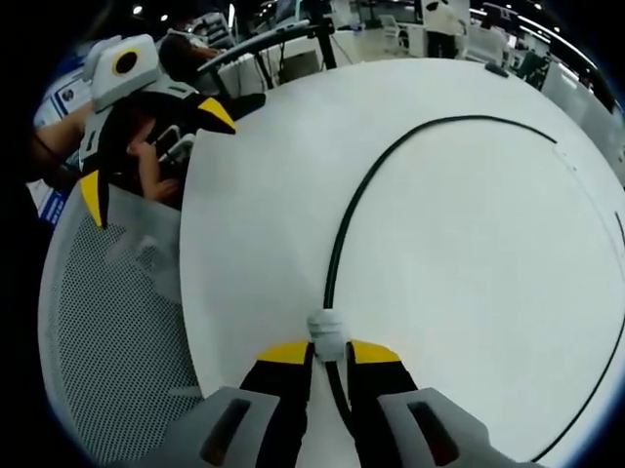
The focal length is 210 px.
Operator: Range to the gland at [329, 331]?
Robot: about 4.5in
Operator: For this image, is the surface at [303, 145] less than 4.2in away from the camera? True or false?
Robot: false
Operator: Is the surface at [217, 343] or the surface at [325, 179] the nearer one?
Robot: the surface at [217, 343]
Operator: From where this photo was taken, how far away is the surface at [314, 316]?
Robot: about 4.9in
Operator: How much distance separates the camera from the surface at [442, 98]?
Robot: about 9.5in
Operator: please estimate depth for the surface at [236, 149]
Robot: about 10.5in
Operator: How far back from the lens is the surface at [377, 105]?
Robot: about 9.8in
